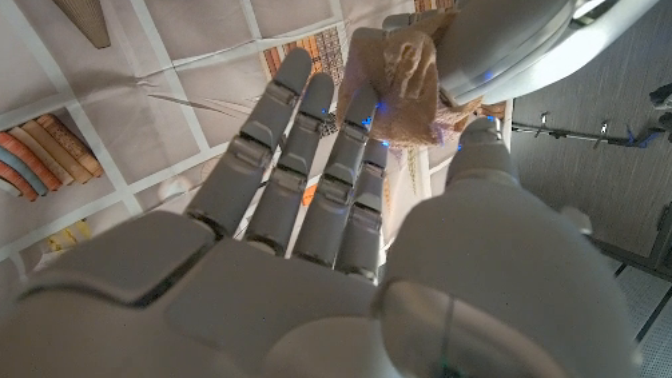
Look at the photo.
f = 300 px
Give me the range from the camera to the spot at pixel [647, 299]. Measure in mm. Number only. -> 1464
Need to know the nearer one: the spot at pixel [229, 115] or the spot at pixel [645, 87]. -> spot at pixel [229, 115]
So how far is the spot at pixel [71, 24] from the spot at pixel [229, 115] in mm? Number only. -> 250
